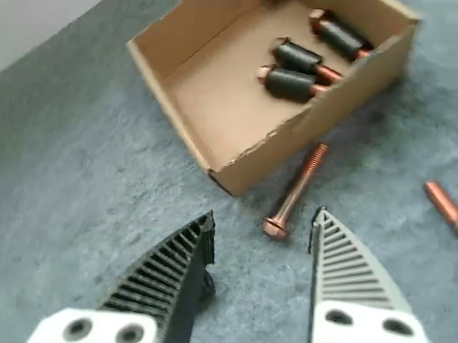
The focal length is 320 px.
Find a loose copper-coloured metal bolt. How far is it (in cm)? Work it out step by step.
Location: (295, 187)
Opposite edges: (269, 235), (327, 152)
Span in pixels = sqrt((327 - 269)^2 + (235 - 152)^2) = 101 px
Actual span ≈ 7.1 cm
Distance = focal length * actual span / span in pixels = 320 * 7.1 / 101 = 22.5 cm
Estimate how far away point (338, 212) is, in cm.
20.8
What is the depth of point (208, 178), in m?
0.253
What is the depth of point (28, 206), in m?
0.314
